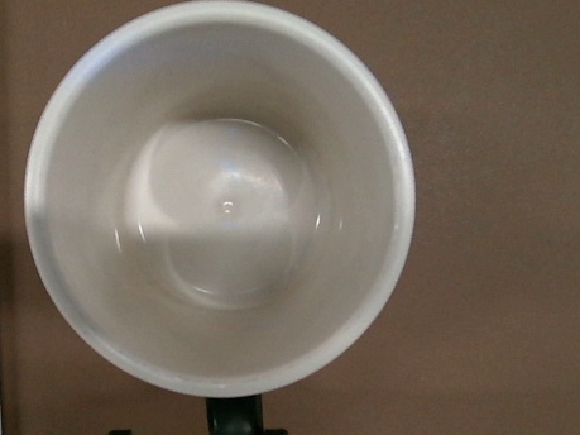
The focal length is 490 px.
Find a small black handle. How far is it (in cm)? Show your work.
Position in the image: (234, 426)
Edge pixels: (209, 429), (263, 425)
Apparent size = sqrt((263 - 209)^2 + (429 - 425)^2) = 54 px
True size: about 1.7 cm
Distance = focal length * true size / apparent size = 490 * 1.7 / 54 = 15.4 cm
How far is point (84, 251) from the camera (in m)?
0.149
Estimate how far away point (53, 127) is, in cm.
12.0
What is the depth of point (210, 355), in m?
0.149
